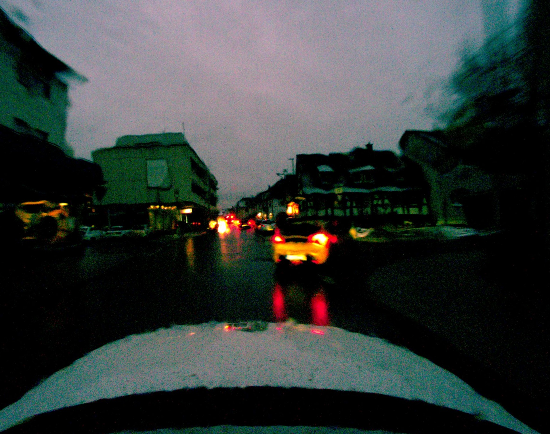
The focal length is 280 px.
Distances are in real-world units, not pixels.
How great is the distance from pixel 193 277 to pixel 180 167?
30.8 meters

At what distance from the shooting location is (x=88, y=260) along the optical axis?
427 inches

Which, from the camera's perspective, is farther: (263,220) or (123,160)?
(123,160)

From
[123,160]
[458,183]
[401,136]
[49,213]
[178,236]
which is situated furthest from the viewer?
[123,160]

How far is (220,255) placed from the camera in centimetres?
1152

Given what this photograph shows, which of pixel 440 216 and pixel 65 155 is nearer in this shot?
pixel 65 155

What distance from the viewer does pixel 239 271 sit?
786 centimetres

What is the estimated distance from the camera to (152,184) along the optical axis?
34.6 metres

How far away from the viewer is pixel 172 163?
35000 millimetres

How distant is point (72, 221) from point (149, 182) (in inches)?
937

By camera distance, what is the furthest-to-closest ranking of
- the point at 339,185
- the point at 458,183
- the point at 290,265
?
1. the point at 458,183
2. the point at 339,185
3. the point at 290,265

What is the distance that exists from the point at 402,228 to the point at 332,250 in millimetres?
21384

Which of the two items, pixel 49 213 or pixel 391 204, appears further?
pixel 391 204

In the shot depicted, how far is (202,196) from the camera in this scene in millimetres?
50739

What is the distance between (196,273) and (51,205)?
8.10 m

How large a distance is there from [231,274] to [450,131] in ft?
19.0

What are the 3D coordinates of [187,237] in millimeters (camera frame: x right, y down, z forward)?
(-8644, 1973, 26249)

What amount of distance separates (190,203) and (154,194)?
4874mm

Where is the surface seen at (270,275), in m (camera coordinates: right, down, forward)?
(-0.16, 1.59, 7.65)

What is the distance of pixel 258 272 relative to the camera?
7753 millimetres

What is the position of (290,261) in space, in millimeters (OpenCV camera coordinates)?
(370, 1214, 7778)

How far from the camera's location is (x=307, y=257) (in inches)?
301

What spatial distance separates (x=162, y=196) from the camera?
34.7 metres
